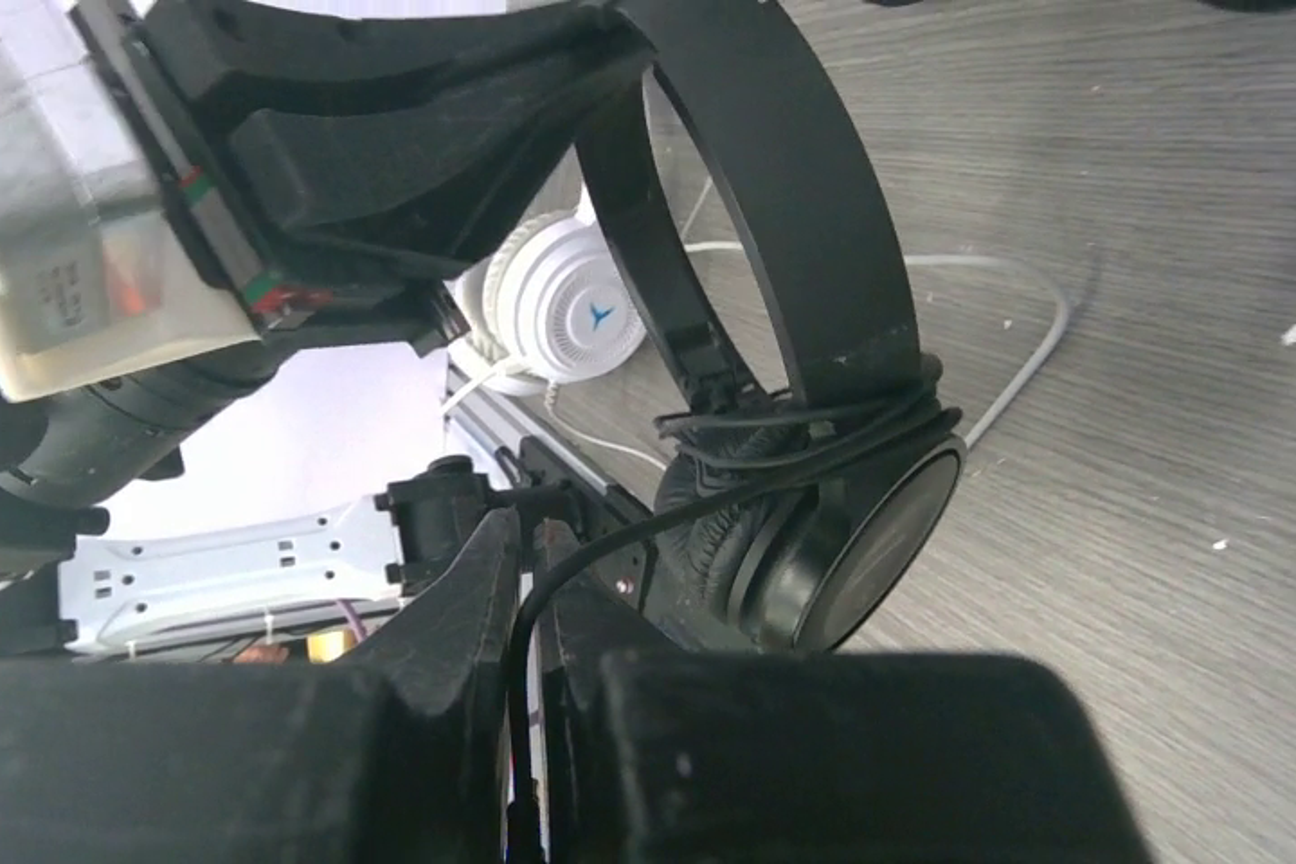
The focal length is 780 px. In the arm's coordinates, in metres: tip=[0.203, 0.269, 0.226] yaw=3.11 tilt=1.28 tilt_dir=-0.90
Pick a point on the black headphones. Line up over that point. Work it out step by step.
Black headphones: at (789, 562)
Where the gripper would land: (747, 517)
Gap right in the picture: about 0.008 m
Gap up in the picture: about -0.009 m
Picture right, in the arm's axes = (cos(yaw), sin(yaw)) = (cos(3.11), sin(3.11)) = (-1.000, 0.032)
Picture up, in the arm's axes = (-sin(yaw), cos(yaw)) = (-0.032, -1.000)
Move = gap right * picture right + gap up * picture up = 0.008 * (-1.000, 0.032) + (-0.009) * (-0.032, -1.000) = (-0.008, 0.009) m
Target = tip + move = (0.203, 0.269) + (-0.008, 0.009) = (0.195, 0.278) m
Length of the move = sqrt((-0.008)^2 + 0.009^2) = 0.012 m
Lined up before moving (within 0.02 m)? 0.012 < 0.02, so yes
